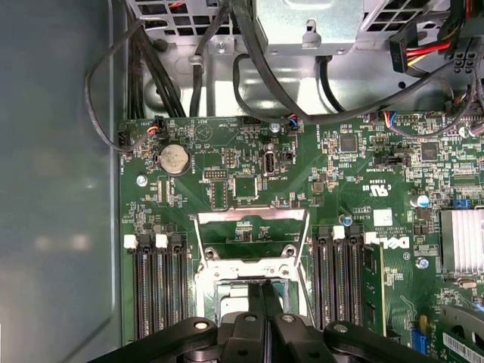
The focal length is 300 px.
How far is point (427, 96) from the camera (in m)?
0.226
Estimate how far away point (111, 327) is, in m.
0.194
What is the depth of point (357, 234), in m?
0.191
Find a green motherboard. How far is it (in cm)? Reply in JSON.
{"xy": [357, 202], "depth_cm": 21.0}
